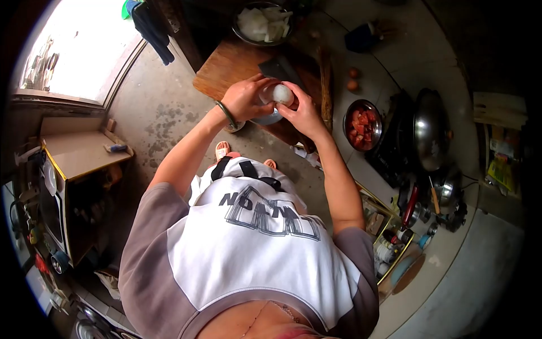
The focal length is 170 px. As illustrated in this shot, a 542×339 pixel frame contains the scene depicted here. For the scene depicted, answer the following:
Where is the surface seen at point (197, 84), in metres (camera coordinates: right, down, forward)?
(-0.218, -0.251, 0.458)

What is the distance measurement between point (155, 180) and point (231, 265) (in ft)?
0.75

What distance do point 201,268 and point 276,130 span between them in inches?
17.10

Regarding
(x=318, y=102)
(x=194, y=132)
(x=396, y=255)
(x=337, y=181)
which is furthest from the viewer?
(x=396, y=255)

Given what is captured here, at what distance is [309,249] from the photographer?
0.664ft

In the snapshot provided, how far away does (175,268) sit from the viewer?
155 mm

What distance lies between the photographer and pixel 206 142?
1.027 feet

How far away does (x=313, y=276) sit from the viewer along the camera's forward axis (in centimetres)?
18.1

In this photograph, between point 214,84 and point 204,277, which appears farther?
point 214,84

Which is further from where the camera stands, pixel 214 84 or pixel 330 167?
pixel 214 84

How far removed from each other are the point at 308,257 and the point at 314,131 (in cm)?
23.5

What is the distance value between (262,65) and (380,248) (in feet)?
6.16

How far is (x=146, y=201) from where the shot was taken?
0.24 meters

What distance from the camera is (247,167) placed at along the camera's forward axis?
455 mm

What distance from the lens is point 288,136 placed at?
0.54 metres

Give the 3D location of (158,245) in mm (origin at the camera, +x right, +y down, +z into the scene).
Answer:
(-143, 100, 173)

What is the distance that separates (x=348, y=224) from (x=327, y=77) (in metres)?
0.44

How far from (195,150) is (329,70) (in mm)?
471

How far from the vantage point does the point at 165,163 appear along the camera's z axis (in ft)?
0.95

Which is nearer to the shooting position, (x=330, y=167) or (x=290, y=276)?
(x=290, y=276)

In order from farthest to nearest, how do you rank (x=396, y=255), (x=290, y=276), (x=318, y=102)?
(x=396, y=255)
(x=318, y=102)
(x=290, y=276)

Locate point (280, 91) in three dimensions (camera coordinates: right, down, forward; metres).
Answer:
(0.024, -0.160, 0.342)

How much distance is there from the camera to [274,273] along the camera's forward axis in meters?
0.18
